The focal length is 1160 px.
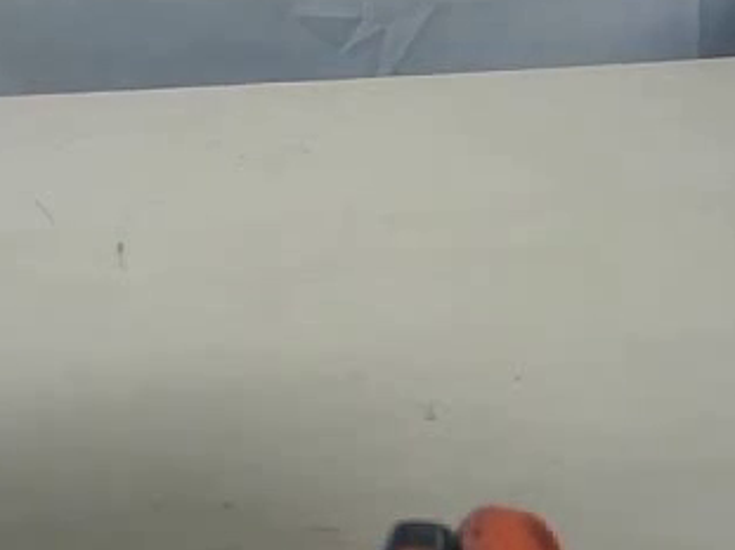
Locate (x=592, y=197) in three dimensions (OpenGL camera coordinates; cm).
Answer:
(10.7, 3.7, -54.8)

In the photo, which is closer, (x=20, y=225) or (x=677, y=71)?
(x=20, y=225)

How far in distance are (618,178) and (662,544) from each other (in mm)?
244

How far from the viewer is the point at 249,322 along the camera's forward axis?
47.7cm

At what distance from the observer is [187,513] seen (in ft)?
1.260

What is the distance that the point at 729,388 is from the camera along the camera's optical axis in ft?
1.389

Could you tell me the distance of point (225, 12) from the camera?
0.752 metres

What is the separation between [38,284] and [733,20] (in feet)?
1.611

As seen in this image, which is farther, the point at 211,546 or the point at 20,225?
the point at 20,225

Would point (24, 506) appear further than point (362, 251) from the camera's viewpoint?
No

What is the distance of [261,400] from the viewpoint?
1.422 ft

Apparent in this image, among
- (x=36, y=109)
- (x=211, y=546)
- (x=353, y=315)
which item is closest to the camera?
(x=211, y=546)

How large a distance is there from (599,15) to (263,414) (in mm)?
442

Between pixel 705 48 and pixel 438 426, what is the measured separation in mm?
460

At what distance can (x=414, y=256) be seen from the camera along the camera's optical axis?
0.512 metres

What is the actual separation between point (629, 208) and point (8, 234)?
0.285 metres

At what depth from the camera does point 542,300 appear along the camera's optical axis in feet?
1.571

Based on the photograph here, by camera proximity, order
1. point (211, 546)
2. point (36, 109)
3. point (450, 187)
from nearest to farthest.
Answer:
1. point (211, 546)
2. point (450, 187)
3. point (36, 109)

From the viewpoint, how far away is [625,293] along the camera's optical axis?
479 millimetres

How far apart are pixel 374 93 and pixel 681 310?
257 millimetres

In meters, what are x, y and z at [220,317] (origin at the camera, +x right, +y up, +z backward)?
(-0.059, -0.017, -0.480)

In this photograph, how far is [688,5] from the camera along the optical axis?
757 mm

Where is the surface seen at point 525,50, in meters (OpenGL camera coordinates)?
(0.105, 0.149, -0.769)
